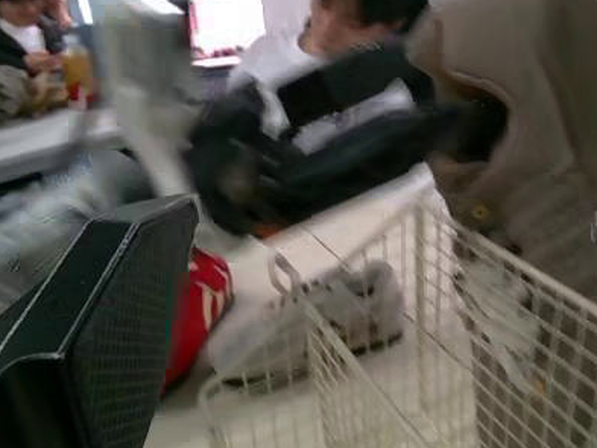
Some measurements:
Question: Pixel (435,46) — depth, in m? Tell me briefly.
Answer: Maybe 0.246 metres.

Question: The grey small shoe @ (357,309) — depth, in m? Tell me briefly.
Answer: Maybe 0.462 metres.

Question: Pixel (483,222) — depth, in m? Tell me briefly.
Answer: Maybe 0.264 metres.

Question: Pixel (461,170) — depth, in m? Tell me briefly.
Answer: Maybe 0.268 metres.

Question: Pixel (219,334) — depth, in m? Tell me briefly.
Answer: Maybe 0.573 metres.

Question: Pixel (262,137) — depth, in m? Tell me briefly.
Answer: Maybe 0.233 metres.

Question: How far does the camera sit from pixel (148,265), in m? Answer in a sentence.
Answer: I'd estimate 0.082 metres.

